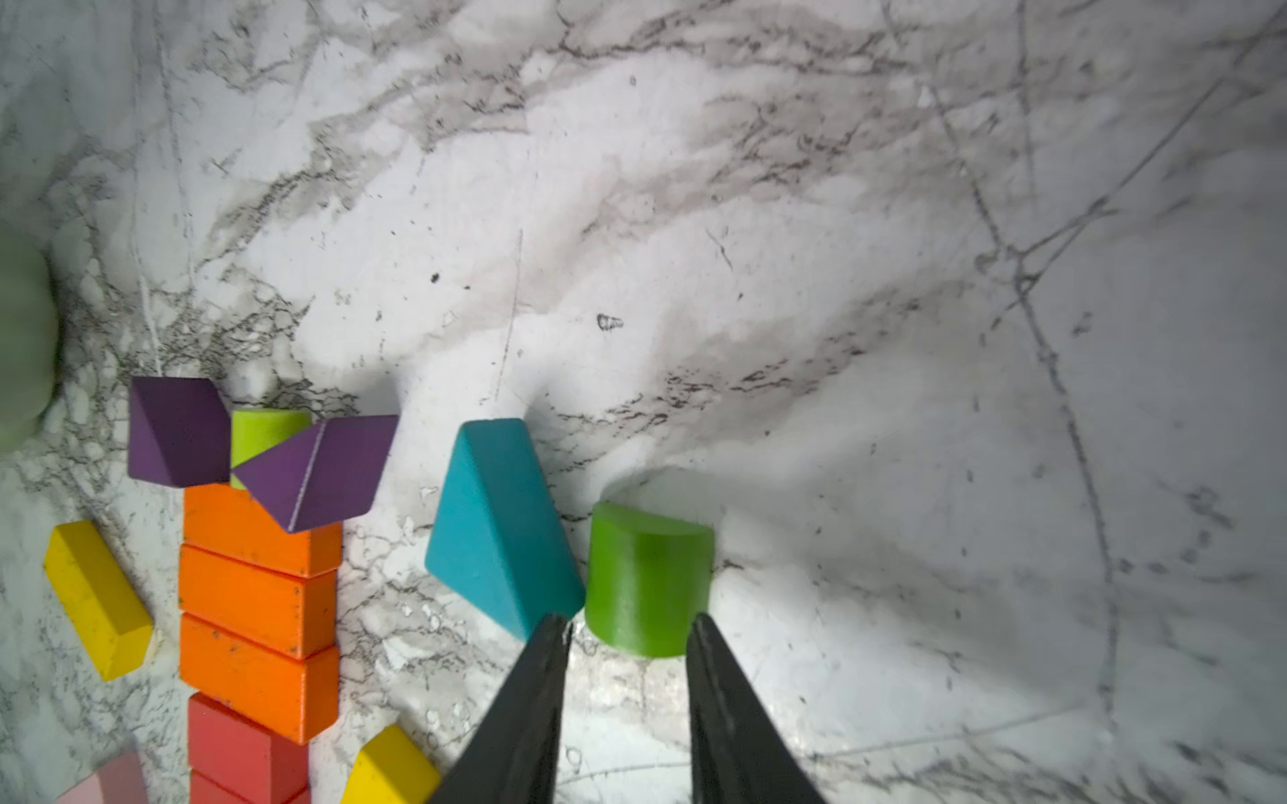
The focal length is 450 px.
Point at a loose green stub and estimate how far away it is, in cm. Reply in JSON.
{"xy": [647, 577], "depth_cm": 11.5}
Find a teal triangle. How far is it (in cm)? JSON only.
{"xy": [497, 521], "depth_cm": 12.0}
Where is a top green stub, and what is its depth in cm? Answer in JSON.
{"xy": [265, 432], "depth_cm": 18.5}
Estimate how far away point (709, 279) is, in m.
0.12
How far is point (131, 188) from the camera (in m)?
0.26
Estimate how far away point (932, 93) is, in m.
0.10
